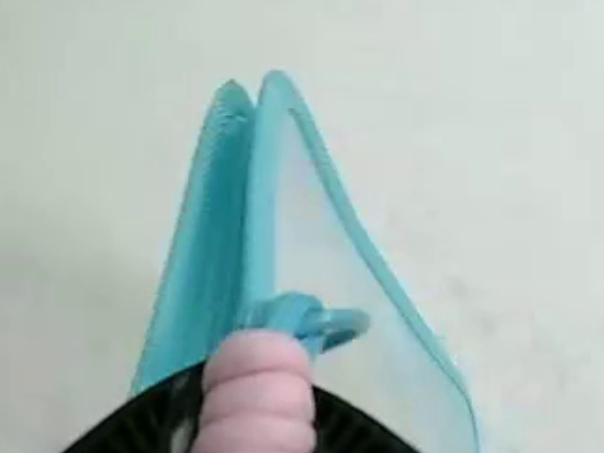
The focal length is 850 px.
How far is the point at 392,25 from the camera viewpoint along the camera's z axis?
41.9 cm

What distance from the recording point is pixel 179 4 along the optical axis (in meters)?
0.39

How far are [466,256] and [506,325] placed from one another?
1.35 inches

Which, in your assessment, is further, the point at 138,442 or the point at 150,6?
the point at 150,6

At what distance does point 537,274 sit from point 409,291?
0.06 meters

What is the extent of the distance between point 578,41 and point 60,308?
0.30 m

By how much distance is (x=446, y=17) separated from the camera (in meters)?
0.43

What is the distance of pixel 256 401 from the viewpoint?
0.379ft

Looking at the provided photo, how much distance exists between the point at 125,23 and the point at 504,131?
0.18 meters

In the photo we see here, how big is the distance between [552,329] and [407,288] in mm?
68

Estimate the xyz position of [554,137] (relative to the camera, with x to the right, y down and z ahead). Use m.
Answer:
(0.123, -0.044, 0.420)

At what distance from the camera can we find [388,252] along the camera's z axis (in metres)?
0.37

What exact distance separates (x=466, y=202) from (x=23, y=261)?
0.643 feet

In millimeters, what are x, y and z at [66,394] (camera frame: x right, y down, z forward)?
(-86, 62, 308)

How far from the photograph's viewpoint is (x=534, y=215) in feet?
1.30

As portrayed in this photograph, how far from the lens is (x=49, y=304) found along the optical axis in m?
0.32

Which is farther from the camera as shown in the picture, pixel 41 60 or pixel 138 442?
pixel 41 60

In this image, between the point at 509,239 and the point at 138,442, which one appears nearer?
the point at 138,442

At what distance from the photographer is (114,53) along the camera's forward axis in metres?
0.37

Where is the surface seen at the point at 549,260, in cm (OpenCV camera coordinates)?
(11.2, 1.5, 39.0)

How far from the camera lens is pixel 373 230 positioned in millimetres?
371
